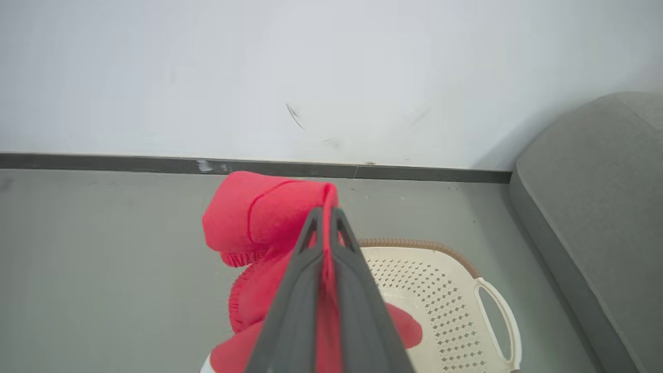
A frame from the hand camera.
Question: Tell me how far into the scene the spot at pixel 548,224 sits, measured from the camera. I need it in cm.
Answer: 49 centimetres

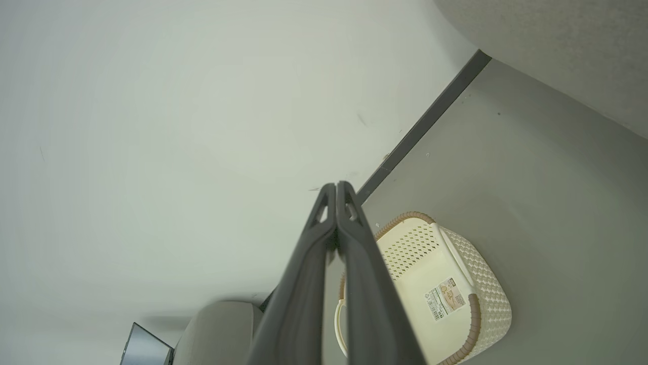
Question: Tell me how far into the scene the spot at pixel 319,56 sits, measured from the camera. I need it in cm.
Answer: 48 centimetres

